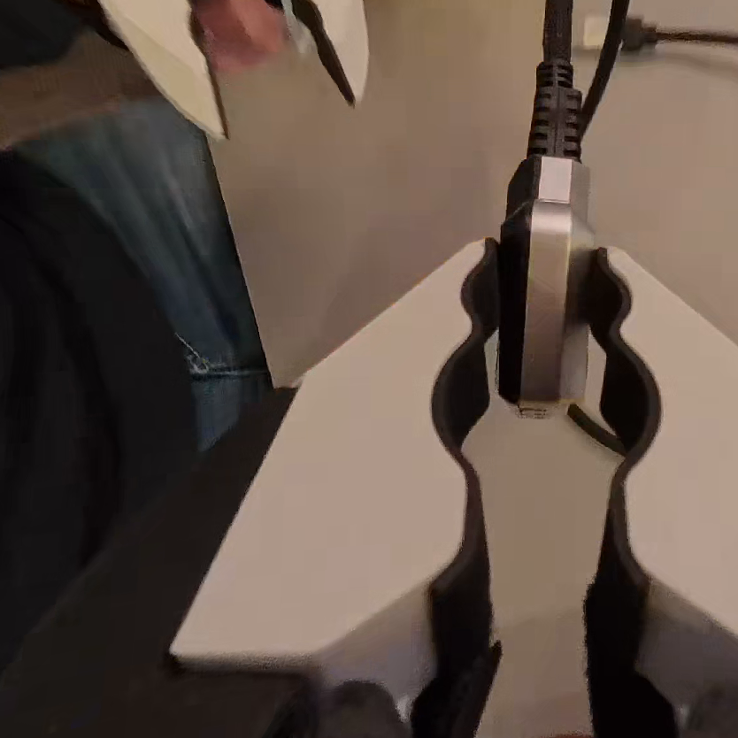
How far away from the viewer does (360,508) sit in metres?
0.081

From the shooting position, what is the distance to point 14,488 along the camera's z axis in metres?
0.392

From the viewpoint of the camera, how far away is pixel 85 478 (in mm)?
419

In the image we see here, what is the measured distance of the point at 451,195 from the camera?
43.0cm

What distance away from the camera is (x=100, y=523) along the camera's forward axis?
419 millimetres

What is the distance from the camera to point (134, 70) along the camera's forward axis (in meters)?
1.503

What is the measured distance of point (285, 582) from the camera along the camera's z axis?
75 millimetres
